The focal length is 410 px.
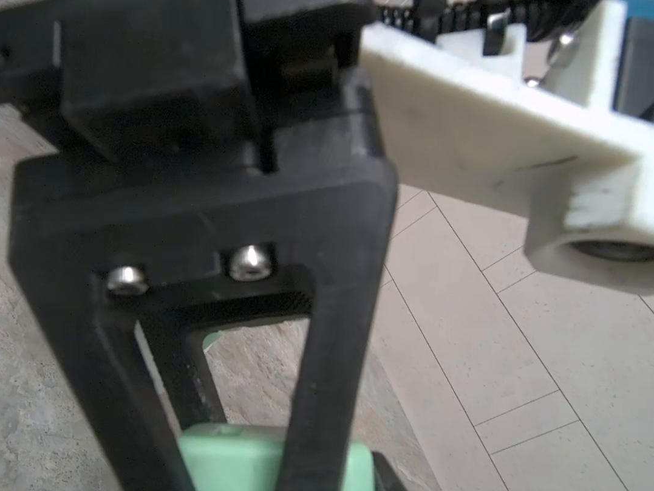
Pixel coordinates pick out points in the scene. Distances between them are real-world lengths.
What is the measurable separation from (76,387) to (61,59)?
0.155 feet

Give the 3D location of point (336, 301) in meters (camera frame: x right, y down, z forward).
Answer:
(0.001, 0.008, 0.061)

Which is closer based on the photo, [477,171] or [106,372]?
[106,372]

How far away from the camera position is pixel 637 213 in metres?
0.087

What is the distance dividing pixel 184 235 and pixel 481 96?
0.063 meters

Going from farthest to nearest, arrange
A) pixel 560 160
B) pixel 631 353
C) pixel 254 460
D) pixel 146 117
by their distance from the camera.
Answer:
1. pixel 631 353
2. pixel 560 160
3. pixel 254 460
4. pixel 146 117

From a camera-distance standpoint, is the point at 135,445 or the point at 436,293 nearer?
the point at 135,445

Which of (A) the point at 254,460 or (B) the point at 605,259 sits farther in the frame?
(B) the point at 605,259

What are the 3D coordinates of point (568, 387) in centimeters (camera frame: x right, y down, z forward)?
(30.6, 17.4, 59.8)

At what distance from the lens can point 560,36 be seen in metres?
0.120

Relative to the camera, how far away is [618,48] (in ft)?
0.314

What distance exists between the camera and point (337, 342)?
0.062 m

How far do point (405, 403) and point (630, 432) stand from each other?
27.1 cm

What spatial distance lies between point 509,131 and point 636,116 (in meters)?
0.023

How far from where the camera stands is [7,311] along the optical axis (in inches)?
9.34

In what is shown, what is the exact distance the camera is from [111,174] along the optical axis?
0.061 metres

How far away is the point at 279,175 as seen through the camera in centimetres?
6.0

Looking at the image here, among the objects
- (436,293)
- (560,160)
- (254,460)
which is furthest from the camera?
(436,293)

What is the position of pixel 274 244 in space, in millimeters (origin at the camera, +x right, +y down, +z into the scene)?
(-8, 0, 61)

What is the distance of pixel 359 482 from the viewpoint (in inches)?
3.13

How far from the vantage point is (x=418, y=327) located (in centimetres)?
70.2

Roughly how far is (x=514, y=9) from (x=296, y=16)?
0.266ft
